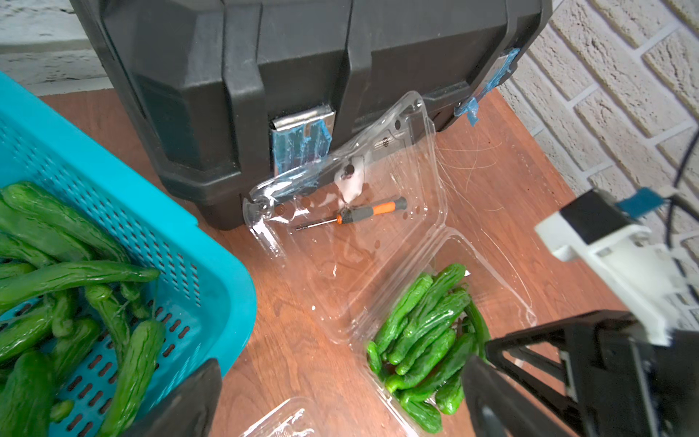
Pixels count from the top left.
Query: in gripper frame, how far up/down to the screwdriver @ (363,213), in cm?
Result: Down 3.7 cm.
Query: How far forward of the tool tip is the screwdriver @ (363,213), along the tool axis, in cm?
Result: ~20.5 cm.
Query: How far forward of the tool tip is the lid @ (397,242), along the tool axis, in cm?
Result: ~19.1 cm.
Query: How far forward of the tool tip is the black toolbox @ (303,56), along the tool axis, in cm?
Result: ~8.2 cm.
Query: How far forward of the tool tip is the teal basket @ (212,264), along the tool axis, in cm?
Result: ~4.9 cm.
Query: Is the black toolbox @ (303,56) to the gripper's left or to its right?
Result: Left.
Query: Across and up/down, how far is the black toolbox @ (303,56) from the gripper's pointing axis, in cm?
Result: Left 2.1 cm, then up 10.2 cm.
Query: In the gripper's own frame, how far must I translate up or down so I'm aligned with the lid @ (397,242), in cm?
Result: Down 6.7 cm.
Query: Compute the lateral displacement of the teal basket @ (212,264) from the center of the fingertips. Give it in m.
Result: Left 0.074 m.
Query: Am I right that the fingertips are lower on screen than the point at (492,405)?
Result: No.
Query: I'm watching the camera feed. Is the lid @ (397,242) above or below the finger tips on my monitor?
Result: Above.
